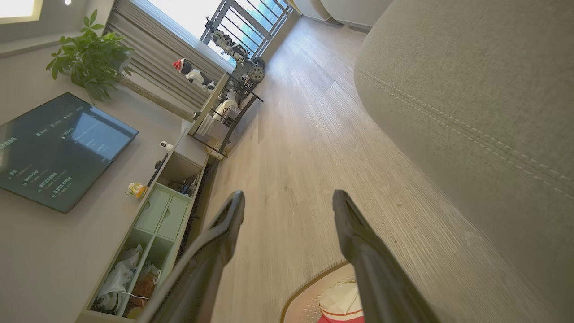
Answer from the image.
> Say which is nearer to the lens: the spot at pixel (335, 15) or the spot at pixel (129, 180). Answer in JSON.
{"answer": "spot at pixel (335, 15)"}
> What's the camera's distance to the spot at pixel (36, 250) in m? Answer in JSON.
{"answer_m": 1.31}
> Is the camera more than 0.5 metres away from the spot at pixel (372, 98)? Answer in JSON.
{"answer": false}
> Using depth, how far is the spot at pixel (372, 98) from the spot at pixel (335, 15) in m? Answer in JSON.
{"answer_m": 1.12}
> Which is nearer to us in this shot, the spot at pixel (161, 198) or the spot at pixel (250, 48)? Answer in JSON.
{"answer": "spot at pixel (161, 198)"}
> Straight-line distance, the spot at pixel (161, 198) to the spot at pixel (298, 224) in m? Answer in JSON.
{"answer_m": 1.33}
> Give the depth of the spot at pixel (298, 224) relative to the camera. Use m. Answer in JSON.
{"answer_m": 0.88}
